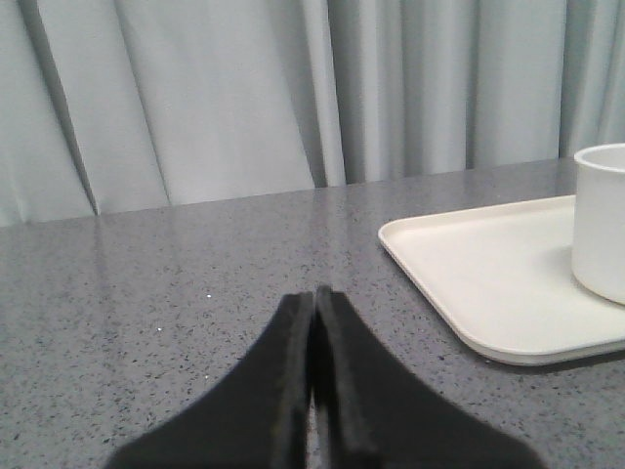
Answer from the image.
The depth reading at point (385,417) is 0.065 metres.
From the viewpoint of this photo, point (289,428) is 0.065 metres away.
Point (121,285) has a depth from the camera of 0.401 metres.
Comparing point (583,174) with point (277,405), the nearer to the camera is point (277,405).
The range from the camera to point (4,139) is 0.557 metres.
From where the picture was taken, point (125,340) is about 0.318 metres away.
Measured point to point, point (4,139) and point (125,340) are 0.374 metres apart.
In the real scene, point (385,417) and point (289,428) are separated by 0.013 metres, point to point.
